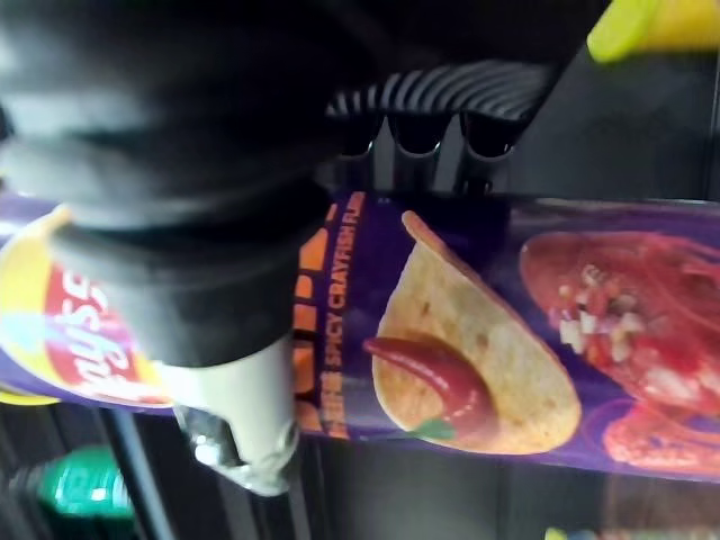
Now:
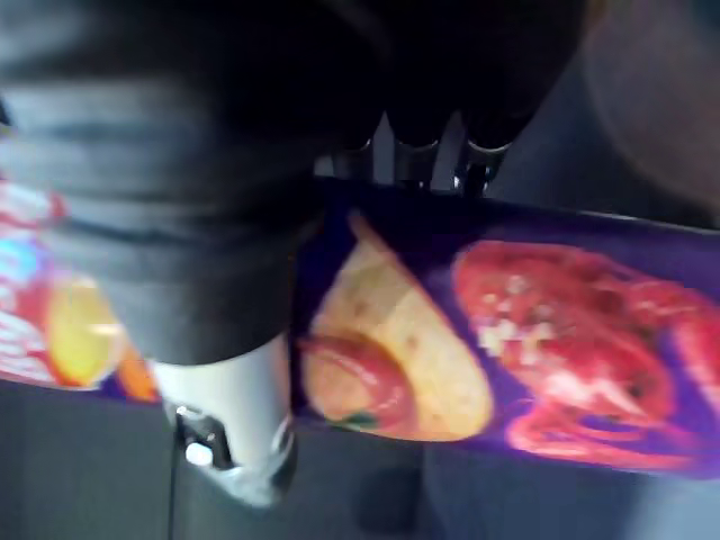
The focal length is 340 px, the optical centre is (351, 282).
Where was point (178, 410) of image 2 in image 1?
on the gripper
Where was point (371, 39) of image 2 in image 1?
on the gripper
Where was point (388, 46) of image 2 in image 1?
on the gripper
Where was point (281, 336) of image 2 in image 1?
on the gripper
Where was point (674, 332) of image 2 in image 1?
out of view
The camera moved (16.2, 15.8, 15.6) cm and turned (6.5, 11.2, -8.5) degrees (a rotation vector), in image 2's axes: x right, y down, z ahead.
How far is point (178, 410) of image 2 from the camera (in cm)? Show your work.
Same point in image 1: it moves with the camera, so can't triangulate
Depth: about 6.7 cm
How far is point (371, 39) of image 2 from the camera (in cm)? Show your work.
Same point in image 1: it moves with the camera, so can't triangulate
Depth: about 5.5 cm
